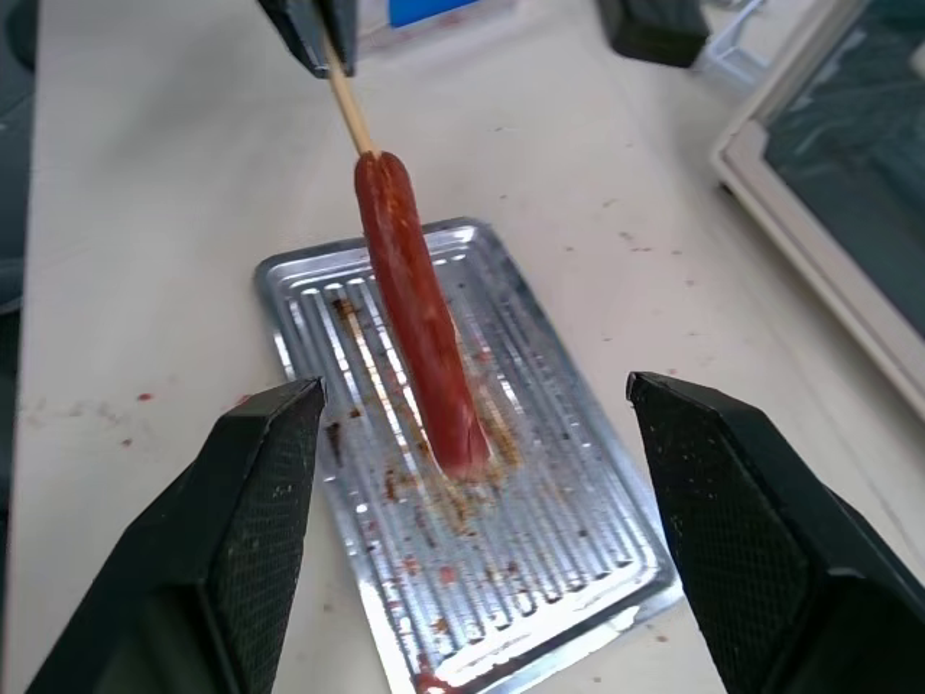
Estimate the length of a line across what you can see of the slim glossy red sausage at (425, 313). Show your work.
True size ~ 1.8 cm
Edge pixels: (392, 323), (446, 307)
Size in the image = sqrt((446 - 392)**2 + (323 - 307)**2) = 56 px
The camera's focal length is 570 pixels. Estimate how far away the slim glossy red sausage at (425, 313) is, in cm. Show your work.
Distance = focal length * true size / size in the image = 570 * 1.8 / 56 = 18.3 cm
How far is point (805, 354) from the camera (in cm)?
35.0
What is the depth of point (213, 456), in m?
0.069
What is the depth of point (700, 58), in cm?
49.0
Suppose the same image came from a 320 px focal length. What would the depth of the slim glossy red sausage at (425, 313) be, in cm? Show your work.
Distance = focal length * true size / size in the image = 320 * 1.8 / 56 = 10.3 cm
